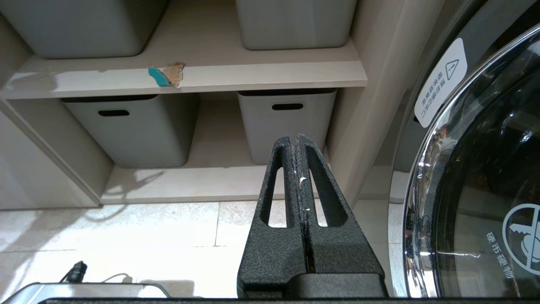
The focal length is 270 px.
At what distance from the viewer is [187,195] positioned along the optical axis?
33.03 inches

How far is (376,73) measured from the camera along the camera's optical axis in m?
0.495

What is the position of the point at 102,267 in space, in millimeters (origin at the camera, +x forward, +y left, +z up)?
(753, 470, -318)

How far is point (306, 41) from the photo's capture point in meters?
0.597

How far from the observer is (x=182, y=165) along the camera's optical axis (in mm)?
905

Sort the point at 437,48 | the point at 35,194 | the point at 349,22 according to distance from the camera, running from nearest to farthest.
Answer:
the point at 437,48, the point at 349,22, the point at 35,194

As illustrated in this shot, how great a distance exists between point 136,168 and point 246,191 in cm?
38.5

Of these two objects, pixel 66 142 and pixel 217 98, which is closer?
pixel 66 142

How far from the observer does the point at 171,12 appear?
741 mm

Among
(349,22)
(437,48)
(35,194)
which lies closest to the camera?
(437,48)

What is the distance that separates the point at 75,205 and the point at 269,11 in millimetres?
823

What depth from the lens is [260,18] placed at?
553 mm

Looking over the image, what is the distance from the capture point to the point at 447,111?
28.7cm

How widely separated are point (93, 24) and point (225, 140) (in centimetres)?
51.1

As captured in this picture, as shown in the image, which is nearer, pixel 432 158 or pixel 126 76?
pixel 432 158

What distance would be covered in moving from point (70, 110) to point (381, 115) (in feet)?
2.542

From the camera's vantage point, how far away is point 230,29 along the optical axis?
2.216 ft

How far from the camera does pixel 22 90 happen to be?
55.6 cm

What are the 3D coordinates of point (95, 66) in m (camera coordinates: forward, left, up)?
(0.601, 0.391, 0.193)

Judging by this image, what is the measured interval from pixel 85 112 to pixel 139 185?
283mm

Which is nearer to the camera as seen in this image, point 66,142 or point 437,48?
point 437,48

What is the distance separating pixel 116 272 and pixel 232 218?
13.54 inches

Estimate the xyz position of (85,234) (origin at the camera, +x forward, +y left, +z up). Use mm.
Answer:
(818, 564, -245)
